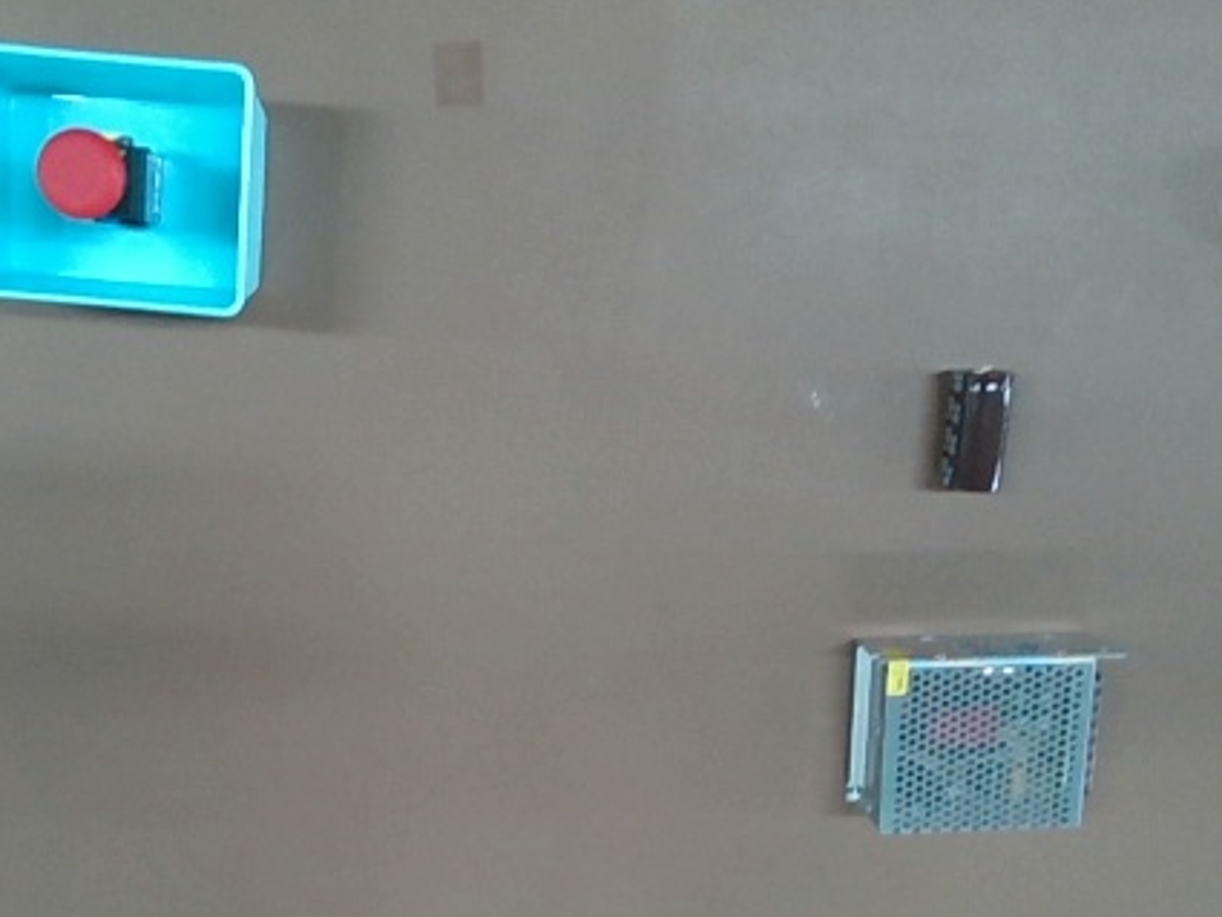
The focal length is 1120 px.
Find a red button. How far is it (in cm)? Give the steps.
Location: (81, 162)
Opposite edges: (38, 173), (127, 173)
Size in pixels = 127 - 38 = 89 px
Real size ≈ 3.8 cm
Distance = focal length × real size / size in pixels = 1120 × 3.8 / 89 = 47.8 cm
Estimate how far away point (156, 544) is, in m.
0.60
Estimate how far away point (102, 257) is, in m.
0.56
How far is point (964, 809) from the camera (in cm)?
59.2
